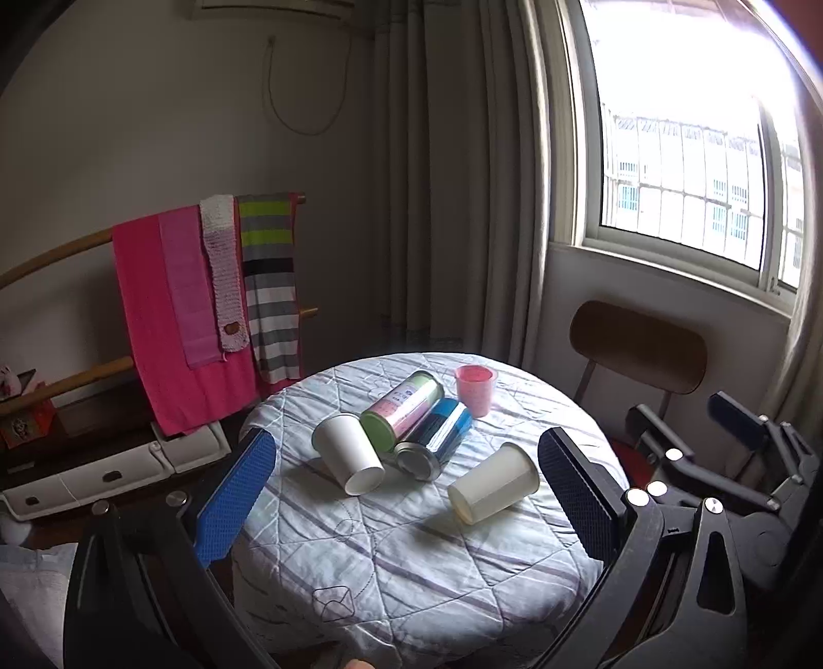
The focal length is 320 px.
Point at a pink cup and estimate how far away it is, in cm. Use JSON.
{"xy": [476, 388], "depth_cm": 47.5}
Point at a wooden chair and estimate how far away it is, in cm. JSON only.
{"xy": [638, 350], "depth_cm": 72.3}
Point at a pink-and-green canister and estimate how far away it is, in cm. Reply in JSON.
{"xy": [405, 403], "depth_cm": 43.4}
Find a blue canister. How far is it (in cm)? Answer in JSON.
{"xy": [437, 438], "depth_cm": 37.3}
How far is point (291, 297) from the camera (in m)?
1.174
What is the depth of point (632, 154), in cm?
75.9
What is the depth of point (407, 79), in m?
1.062
